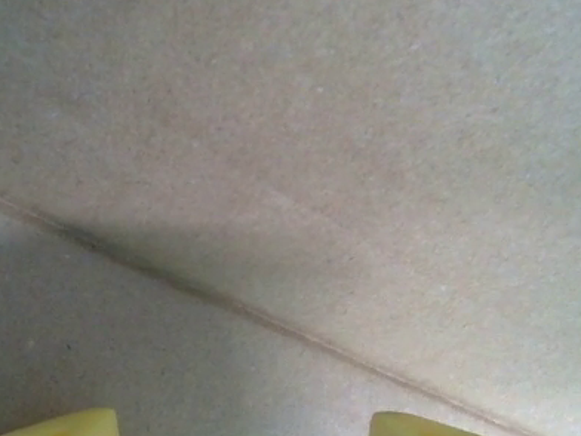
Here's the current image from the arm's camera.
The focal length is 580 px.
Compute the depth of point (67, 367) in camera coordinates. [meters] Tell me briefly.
Maybe 0.09 m.
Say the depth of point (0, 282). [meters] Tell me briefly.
Approximately 0.09 m.
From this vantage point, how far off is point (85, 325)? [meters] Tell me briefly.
Somewhere near 0.10 m.
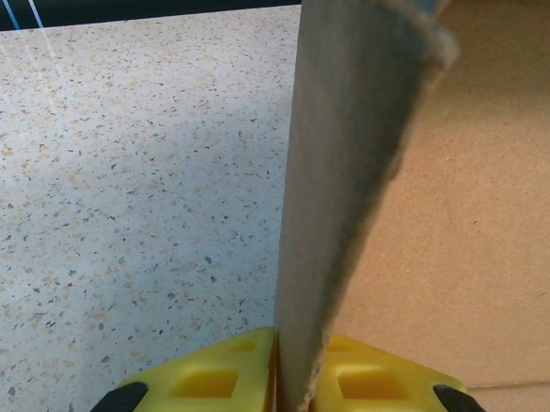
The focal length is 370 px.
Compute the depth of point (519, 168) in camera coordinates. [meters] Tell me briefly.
Maybe 0.12 m.
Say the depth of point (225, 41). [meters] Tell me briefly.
Approximately 0.34 m.
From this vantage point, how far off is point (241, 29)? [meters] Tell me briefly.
Somewhere near 0.35 m.
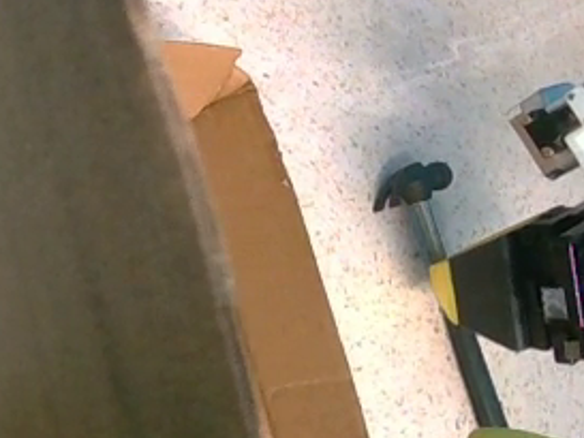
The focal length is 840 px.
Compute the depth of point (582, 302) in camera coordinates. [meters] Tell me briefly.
Maybe 0.41 m.
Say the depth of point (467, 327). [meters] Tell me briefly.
Approximately 0.46 m.
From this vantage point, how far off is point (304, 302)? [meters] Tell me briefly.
Somewhere near 0.36 m.
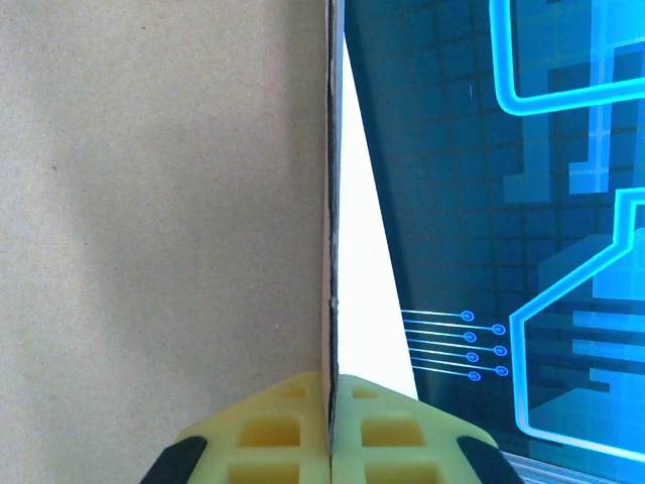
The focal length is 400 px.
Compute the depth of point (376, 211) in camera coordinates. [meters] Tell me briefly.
Maybe 0.49 m.
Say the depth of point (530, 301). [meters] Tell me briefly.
Approximately 0.49 m.
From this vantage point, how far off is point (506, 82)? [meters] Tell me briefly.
Somewhere near 0.39 m.
